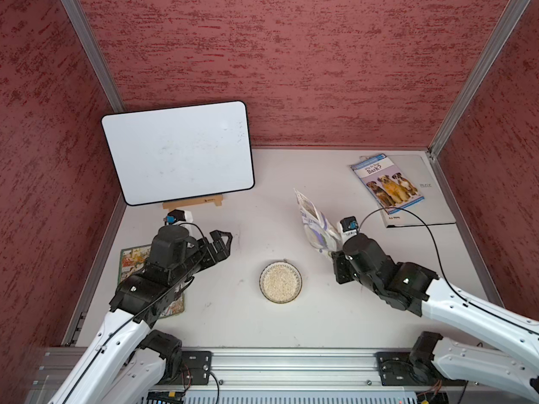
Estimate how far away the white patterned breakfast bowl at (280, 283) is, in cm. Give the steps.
True size ≈ 11.7 cm
Edge pixels: (262, 294), (299, 272)
Apparent size = √((299 - 262)² + (294 - 272)²) = 43 px
Focal length ≈ 310 px
Distance = focal length × true size / apparent size = 310 × 11.7 / 43 = 84.3 cm
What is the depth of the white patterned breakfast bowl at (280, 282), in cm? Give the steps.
True size ≈ 11.4 cm
Edge pixels: (269, 264), (291, 301)
Apparent size = √((291 - 269)² + (301 - 264)²) = 43 px
Distance = focal length × true size / apparent size = 310 × 11.4 / 43 = 82.2 cm
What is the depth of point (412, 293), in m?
0.542
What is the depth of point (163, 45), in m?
0.947
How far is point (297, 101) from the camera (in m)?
1.102
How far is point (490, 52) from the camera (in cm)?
94.0
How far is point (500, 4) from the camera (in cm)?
85.6
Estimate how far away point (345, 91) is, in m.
1.068
